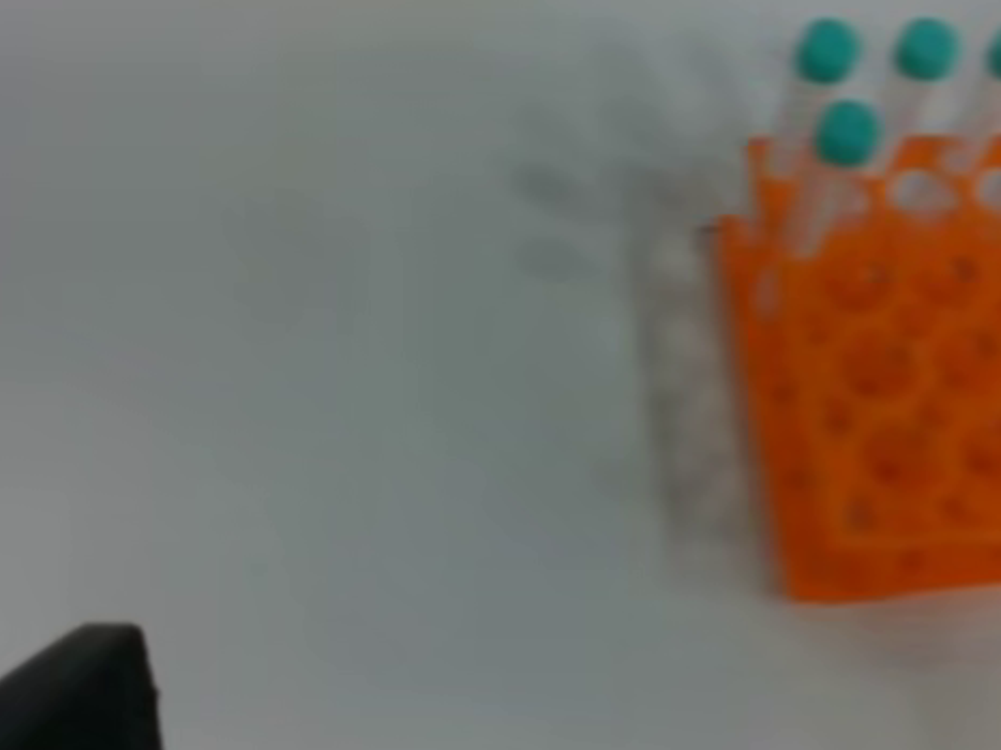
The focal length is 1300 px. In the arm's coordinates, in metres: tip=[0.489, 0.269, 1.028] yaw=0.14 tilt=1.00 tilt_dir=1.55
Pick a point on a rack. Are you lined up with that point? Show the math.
Rack: at (997, 406)
Where the gripper would land if it went straight down: below the picture
Gap right in the picture ≈ 0.194 m
Gap up in the picture ≈ 0.207 m
Picture right, in the arm's axes = (cos(yaw), sin(yaw)) = (cos(0.14), sin(0.14)) = (0.990, 0.140)
Picture up, in the arm's axes = (-sin(yaw), cos(yaw)) = (-0.140, 0.990)
Move = gap right × picture right + gap up × picture up = 0.194 × (0.990, 0.140) + 0.207 × (-0.140, 0.990) = (0.163, 0.232) m
Target = tip + move = (0.489, 0.269) + (0.163, 0.232) = (0.652, 0.501) m
Length of the move = √(0.163² + 0.232²) = 0.284 m
Lined up (within 0.02 m)? 0.284 ≥ 0.02, so no
